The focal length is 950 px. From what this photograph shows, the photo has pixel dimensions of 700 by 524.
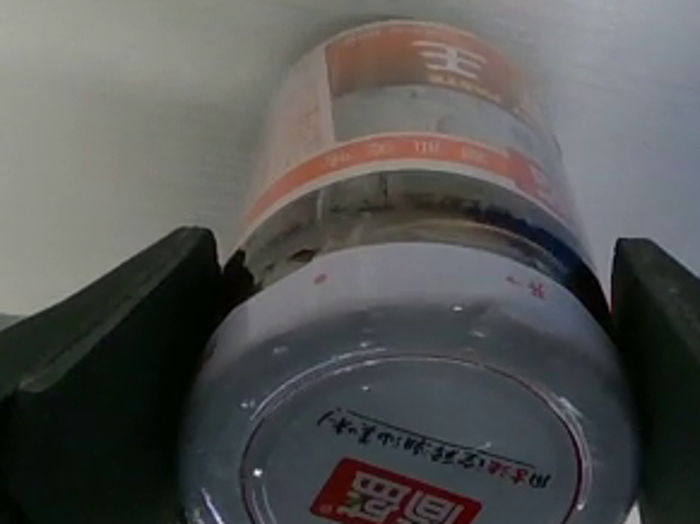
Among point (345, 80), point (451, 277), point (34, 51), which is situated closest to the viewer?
point (451, 277)

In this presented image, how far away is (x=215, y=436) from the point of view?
11.8 cm

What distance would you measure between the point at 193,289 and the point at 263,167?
0.03 meters

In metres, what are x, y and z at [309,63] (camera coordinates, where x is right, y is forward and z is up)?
(-0.007, 0.174, 0.037)

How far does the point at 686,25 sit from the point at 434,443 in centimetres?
12.9

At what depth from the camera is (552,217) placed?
0.428ft

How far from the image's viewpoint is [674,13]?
0.20 metres

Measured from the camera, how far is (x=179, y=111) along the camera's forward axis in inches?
8.46

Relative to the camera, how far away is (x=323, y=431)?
0.12m

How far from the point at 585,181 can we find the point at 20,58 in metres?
0.13

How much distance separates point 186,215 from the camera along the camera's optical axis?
23.1 cm

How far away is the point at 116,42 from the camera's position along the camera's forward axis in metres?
0.20

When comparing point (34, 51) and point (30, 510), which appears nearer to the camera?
point (30, 510)

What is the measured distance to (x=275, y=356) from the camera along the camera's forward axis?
0.11m

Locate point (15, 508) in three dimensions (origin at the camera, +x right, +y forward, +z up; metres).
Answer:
(-0.029, 0.088, -0.021)

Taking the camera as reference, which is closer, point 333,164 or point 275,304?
point 275,304

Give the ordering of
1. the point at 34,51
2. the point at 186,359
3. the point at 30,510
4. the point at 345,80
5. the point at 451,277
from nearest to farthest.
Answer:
the point at 30,510
the point at 451,277
the point at 186,359
the point at 345,80
the point at 34,51

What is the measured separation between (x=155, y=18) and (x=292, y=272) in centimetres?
10.4

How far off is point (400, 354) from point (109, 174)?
134 mm

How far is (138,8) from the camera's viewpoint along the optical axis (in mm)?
200

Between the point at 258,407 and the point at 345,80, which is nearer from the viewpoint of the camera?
the point at 258,407

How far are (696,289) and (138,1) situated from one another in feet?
0.44

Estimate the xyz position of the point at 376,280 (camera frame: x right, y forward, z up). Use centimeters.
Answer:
(0.3, 11.2, -0.2)
